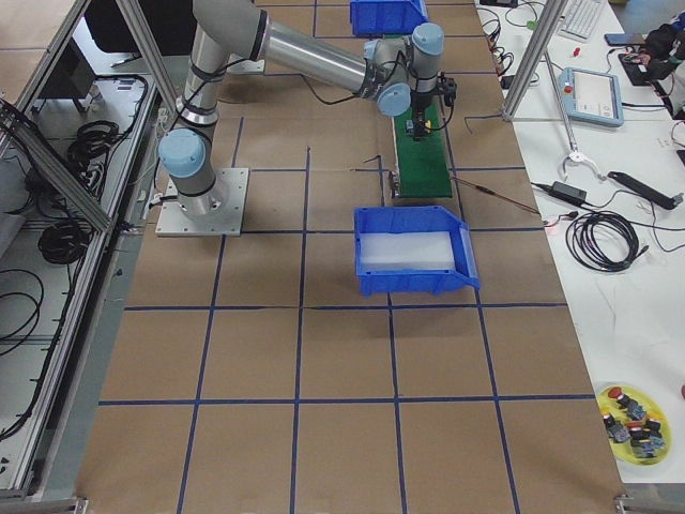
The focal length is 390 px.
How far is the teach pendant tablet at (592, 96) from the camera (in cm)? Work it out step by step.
Real size ≈ 22.0 cm
Edges: (563, 96), (620, 96)
Apparent size = 620 - 563 = 57 px
Depth = focal length * real size / apparent size = 390 * 22.0 / 57 = 150.5 cm
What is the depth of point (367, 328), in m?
1.035
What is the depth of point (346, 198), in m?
1.242
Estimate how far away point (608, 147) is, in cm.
144.1
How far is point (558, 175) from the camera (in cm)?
137.4
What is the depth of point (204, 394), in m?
0.955
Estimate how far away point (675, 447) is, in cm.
95.1
